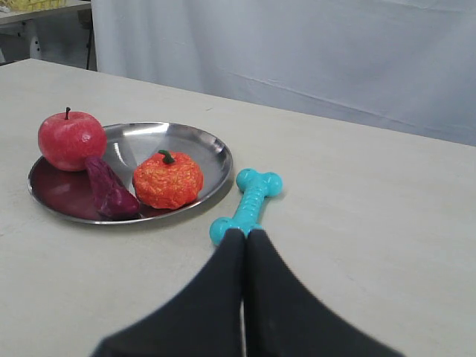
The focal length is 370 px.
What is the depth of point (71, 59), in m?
2.731
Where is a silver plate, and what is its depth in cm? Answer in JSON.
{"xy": [63, 193], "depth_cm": 45.1}
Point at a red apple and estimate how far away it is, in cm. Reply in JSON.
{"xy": [71, 137], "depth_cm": 46.2}
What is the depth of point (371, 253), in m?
0.384
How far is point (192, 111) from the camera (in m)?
0.703
